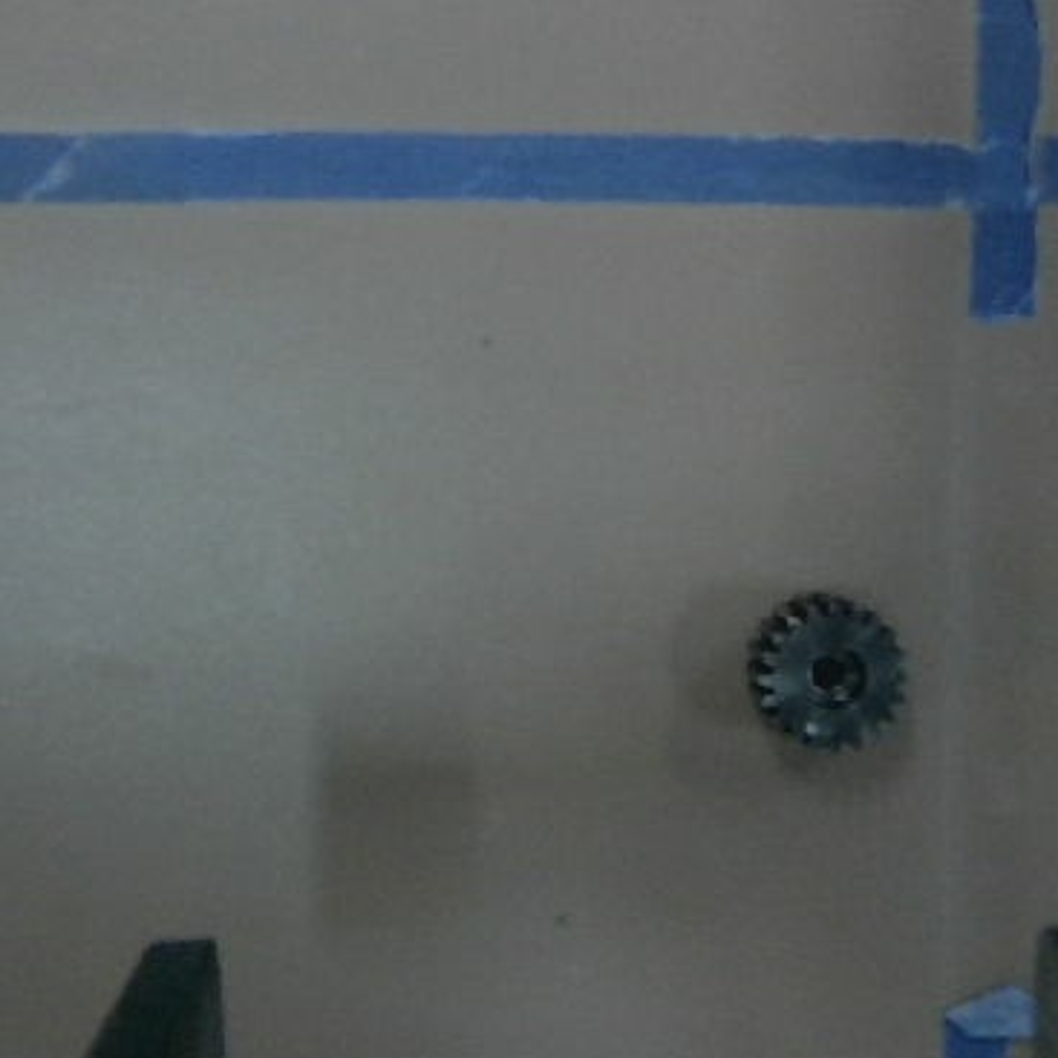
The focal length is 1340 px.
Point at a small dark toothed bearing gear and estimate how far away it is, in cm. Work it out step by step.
Pixel: (825, 667)
Endpoints: (755, 635), (894, 705)
Apparent span = √((894 − 755)² + (705 − 635)²) = 156 px
True span ≈ 2.3 cm
Depth = focal length × true span ÷ apparent span = 1340 × 2.3 ÷ 156 = 19.8 cm
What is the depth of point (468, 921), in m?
0.20
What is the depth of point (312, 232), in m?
0.20
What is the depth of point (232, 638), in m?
0.20
